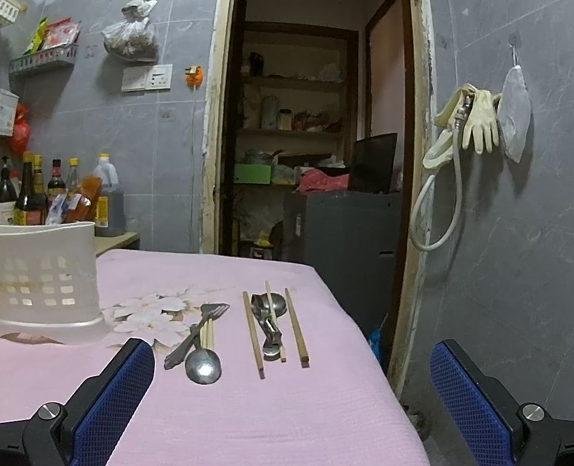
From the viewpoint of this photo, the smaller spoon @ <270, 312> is 41.0 cm away.
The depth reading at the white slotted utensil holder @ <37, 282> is 27.8 cm.
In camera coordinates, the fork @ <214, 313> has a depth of 42.1 cm.
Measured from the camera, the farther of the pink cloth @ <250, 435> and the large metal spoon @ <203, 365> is the large metal spoon.
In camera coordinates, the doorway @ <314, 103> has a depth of 225.6 cm.
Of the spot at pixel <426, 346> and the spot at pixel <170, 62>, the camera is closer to the spot at pixel <170, 62>.
